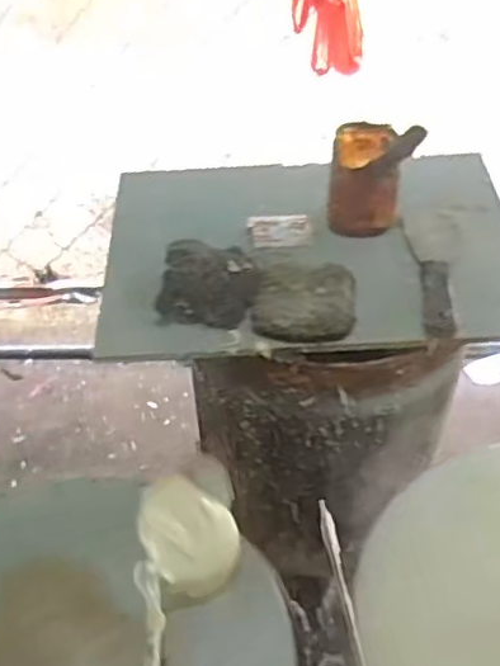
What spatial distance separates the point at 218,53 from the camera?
2.17 meters

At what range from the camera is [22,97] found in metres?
2.37

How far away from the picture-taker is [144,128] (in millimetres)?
2389

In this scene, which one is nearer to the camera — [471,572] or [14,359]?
[471,572]

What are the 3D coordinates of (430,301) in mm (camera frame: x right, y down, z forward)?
(195, -33, 771)

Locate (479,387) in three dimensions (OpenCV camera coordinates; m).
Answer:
(0.620, 0.149, 1.928)

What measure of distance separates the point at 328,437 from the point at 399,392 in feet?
0.34

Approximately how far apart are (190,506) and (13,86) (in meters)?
2.13

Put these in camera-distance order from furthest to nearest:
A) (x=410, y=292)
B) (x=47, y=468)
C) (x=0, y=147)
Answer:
(x=0, y=147) → (x=47, y=468) → (x=410, y=292)

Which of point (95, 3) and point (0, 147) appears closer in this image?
point (95, 3)

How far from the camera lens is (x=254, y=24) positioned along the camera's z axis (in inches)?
80.43

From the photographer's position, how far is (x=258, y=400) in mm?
826

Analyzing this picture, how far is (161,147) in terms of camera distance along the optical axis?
94.48 inches

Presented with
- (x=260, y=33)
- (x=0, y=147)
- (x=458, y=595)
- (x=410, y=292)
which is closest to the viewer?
(x=458, y=595)

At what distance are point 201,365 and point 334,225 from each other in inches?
9.36

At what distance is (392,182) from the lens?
82.8 centimetres

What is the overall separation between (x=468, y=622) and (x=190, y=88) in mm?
1987

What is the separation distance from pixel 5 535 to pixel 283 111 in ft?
5.52

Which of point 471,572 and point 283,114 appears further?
point 283,114

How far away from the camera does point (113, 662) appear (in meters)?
0.61

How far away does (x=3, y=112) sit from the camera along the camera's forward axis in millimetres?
2381

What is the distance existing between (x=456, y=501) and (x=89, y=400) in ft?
4.61

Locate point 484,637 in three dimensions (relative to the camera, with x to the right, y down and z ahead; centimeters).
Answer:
(20.6, 26.7, 61.1)
